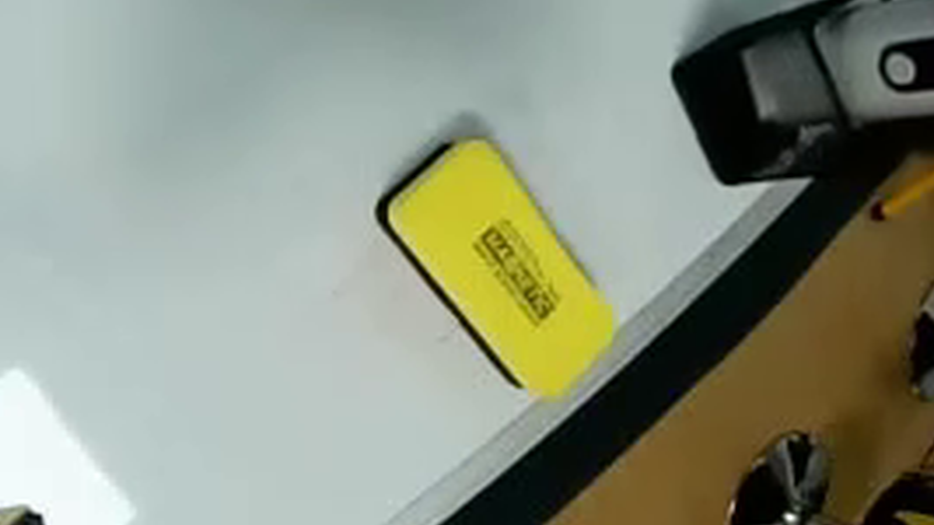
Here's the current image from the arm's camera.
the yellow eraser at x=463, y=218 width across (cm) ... 5.3
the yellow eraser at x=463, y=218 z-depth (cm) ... 28.5
